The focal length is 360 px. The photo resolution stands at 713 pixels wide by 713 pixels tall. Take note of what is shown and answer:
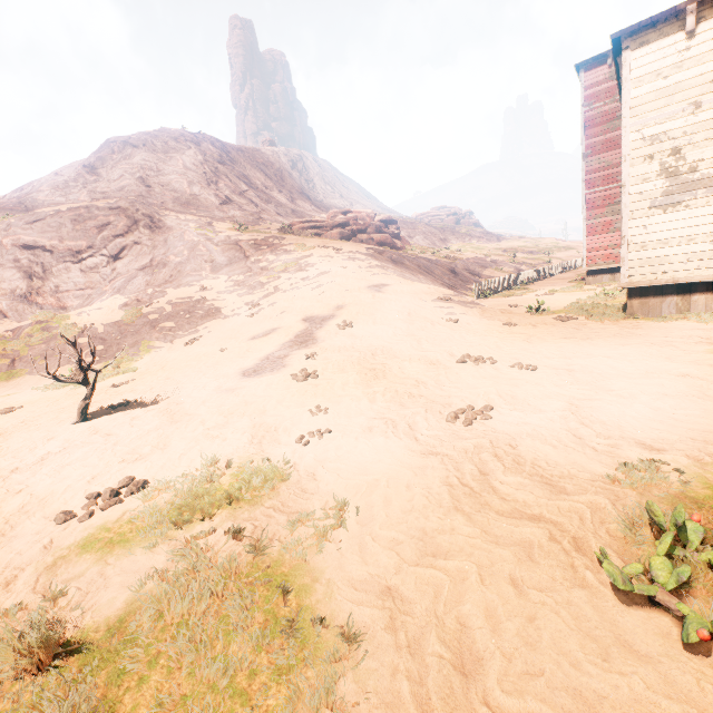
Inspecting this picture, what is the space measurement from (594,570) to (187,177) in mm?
43506

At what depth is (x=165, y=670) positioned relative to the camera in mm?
2158

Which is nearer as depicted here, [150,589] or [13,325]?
[150,589]

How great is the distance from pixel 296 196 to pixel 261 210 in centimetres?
2167

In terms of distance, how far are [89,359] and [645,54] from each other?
2090 centimetres

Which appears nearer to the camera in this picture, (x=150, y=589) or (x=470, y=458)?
(x=150, y=589)

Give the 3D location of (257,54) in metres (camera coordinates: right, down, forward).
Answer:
(-22.09, -67.77, 79.88)

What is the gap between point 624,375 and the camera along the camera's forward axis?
237 inches

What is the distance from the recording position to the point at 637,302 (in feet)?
33.1

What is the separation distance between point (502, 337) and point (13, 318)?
25331mm

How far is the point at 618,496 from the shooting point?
10.1ft

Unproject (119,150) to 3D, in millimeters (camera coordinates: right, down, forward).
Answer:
(-24653, -21405, 37125)

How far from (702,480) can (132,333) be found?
18.8 m

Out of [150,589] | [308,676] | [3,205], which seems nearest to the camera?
[308,676]

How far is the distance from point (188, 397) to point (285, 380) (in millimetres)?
2350

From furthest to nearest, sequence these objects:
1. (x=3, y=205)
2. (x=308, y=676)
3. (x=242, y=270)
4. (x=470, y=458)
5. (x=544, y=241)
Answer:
(x=544, y=241), (x=3, y=205), (x=242, y=270), (x=470, y=458), (x=308, y=676)

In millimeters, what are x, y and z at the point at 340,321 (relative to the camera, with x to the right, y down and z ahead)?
(-586, -1272, 12922)

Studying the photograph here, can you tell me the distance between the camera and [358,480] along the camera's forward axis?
3838mm

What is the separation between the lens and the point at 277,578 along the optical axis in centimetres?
269

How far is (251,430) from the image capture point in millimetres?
5797

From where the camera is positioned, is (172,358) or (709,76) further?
(172,358)

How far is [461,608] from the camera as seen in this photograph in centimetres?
226

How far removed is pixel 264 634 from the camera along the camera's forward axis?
222 centimetres
